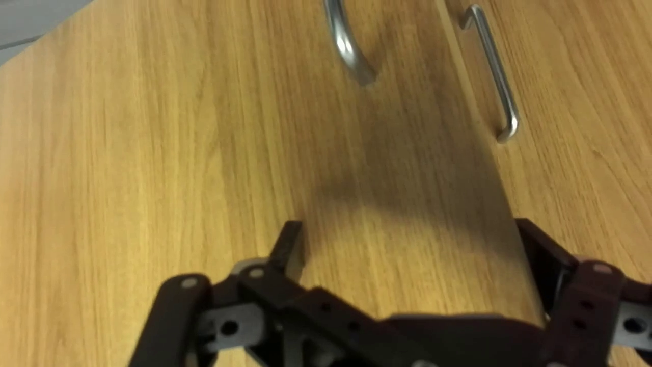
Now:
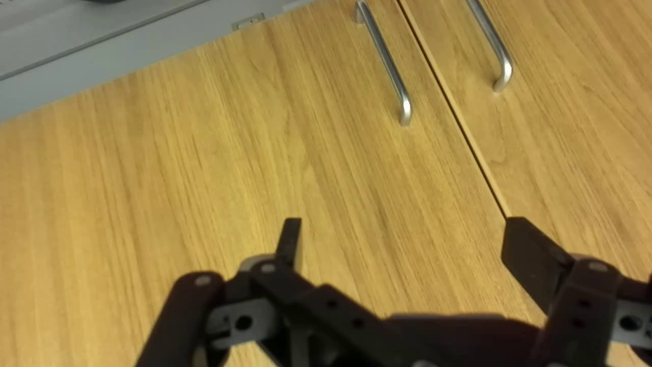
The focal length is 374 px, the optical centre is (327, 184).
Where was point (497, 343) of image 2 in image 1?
on the gripper
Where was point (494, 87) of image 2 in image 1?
[498, 138]
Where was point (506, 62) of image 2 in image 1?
[513, 115]
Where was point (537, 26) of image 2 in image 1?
[555, 79]
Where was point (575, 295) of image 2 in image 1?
on the gripper
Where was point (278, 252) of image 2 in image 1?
on the gripper
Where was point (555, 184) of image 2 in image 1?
hidden
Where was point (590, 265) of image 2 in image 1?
on the gripper
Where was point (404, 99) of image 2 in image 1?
hidden
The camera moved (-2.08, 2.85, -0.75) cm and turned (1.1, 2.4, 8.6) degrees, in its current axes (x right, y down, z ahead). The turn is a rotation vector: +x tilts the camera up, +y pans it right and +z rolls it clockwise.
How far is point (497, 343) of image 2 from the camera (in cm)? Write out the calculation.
In image 1: it moves with the camera, so can't triangulate
Estimated depth ≈ 8.7 cm
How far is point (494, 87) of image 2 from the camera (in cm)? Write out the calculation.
In image 1: (498, 138)
Lens distortion: small
Corrected for the turn = (498, 138) rotated by (-1.1, -2.4, -8.6) degrees = (471, 123)
Shift in y = 123 − 87 = 36 px
Pixels from centre = 123 − 184 = -61 px
Depth = (focal length × move down − pixels from centre × move ahead) / shift = (374 × 2.85 − (-61) × (-0.75)) / 36 = (1065.9 − 45.75) / 36 = 1020.15 / 36 = 28.3 cm
